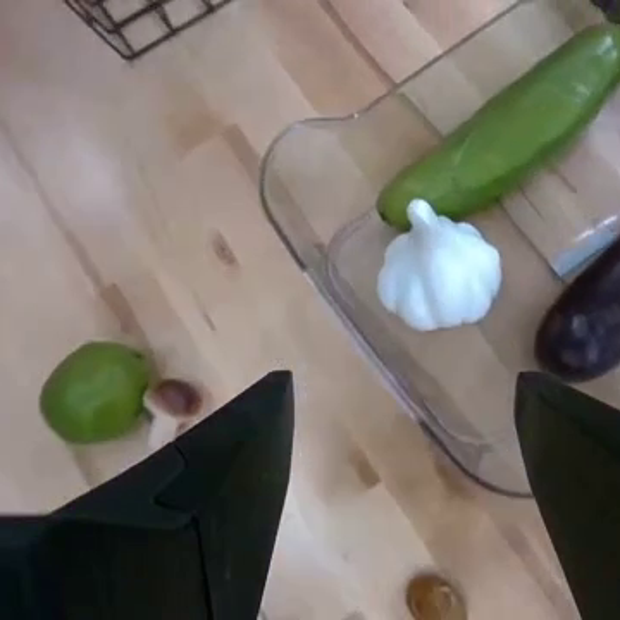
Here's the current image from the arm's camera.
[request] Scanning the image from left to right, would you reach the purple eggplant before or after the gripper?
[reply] After
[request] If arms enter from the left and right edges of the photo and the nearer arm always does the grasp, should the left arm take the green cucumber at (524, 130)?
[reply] No
